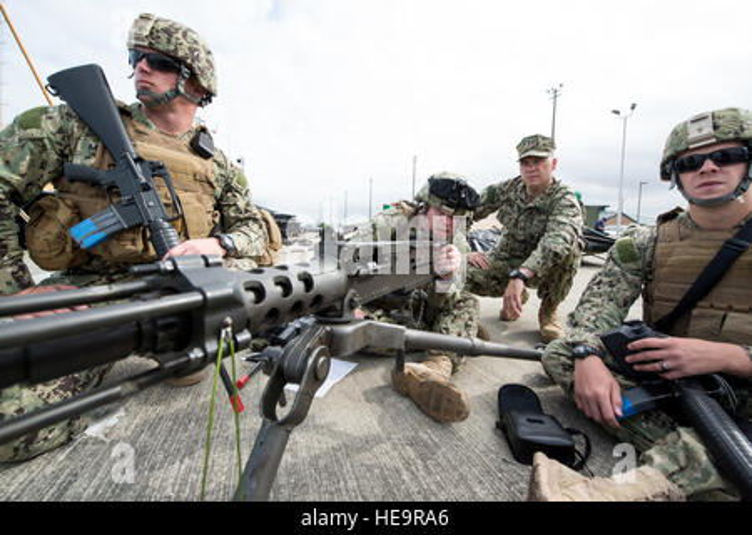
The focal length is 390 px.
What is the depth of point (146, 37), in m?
1.031
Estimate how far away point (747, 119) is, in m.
0.848
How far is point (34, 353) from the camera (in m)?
0.415
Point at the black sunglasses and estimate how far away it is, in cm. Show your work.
Position in the image: (154, 61)
Opposite edges: (129, 54), (179, 67)
Apparent span = sqrt((179 - 129)**2 + (67 - 54)**2) = 52 px
Real span ~ 14.0 cm
Distance from the camera = focal length * real span / apparent span = 390 * 14.0 / 52 = 105.0 cm
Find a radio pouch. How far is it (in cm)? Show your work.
Position in the image: (535, 428)
Opposite edges: (498, 398), (582, 467)
Apparent span = sqrt((582 - 498)**2 + (467 - 398)**2) = 109 px
Real span ~ 22.6 cm
Distance from the camera = focal length * real span / apparent span = 390 * 22.6 / 109 = 80.9 cm
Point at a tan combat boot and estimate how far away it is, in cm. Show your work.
Position in the image: (597, 489)
Opposite edges: (530, 480), (680, 490)
Apparent span = sqrt((680 - 530)**2 + (490 - 480)**2) = 150 px
Real span ~ 24.4 cm
Distance from the camera = focal length * real span / apparent span = 390 * 24.4 / 150 = 63.4 cm
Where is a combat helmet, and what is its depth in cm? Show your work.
Position in the image: (177, 50)
Opposite edges: (141, 14), (213, 96)
Apparent span = sqrt((213 - 141)**2 + (96 - 14)**2) = 109 px
Real span ~ 29.9 cm
Distance from the camera = focal length * real span / apparent span = 390 * 29.9 / 109 = 107.0 cm
